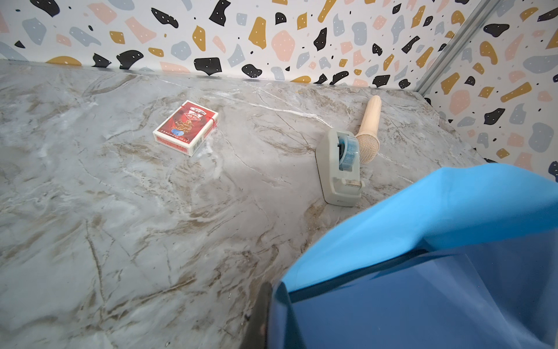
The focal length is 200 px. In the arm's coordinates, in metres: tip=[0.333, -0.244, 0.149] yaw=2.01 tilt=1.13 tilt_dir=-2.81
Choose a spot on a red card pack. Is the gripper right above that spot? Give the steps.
Red card pack: at (187, 127)
Where the gripper would land: (243, 323)
Gap right in the image ≈ -0.110 m
Gap up in the image ≈ 0.232 m
Image right, in the arm's axes = (cos(yaw), sin(yaw)) = (cos(2.01), sin(2.01)) = (-0.425, 0.905)
Image up, in the arm's axes = (-sin(yaw), cos(yaw)) = (-0.905, -0.425)
Move = gap right × image right + gap up × image up = -0.110 × (-0.425, 0.905) + 0.232 × (-0.905, -0.425) = (-0.163, -0.198) m
New position = tip + move = (0.333, -0.244) + (-0.163, -0.198) = (0.170, -0.442) m
Length of the move = √((-0.163)² + (-0.198)²) = 0.256 m
Lined up (within 0.02 m)? 0.256 ≥ 0.02, so no
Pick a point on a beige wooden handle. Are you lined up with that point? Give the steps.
Beige wooden handle: at (370, 120)
Where the gripper would land: (243, 323)
Gap right in the image ≈ 0.226 m
Gap up in the image ≈ 0.320 m
Image right, in the arm's axes = (cos(yaw), sin(yaw)) = (cos(2.01), sin(2.01)) = (-0.425, 0.905)
Image up, in the arm's axes = (-sin(yaw), cos(yaw)) = (-0.905, -0.425)
Move = gap right × image right + gap up × image up = 0.226 × (-0.425, 0.905) + 0.320 × (-0.905, -0.425) = (-0.386, 0.069) m
New position = tip + move = (0.333, -0.244) + (-0.386, 0.069) = (-0.053, -0.175) m
Length of the move = √((-0.386)² + 0.069²) = 0.392 m
Lined up (within 0.02 m)? 0.392 ≥ 0.02, so no
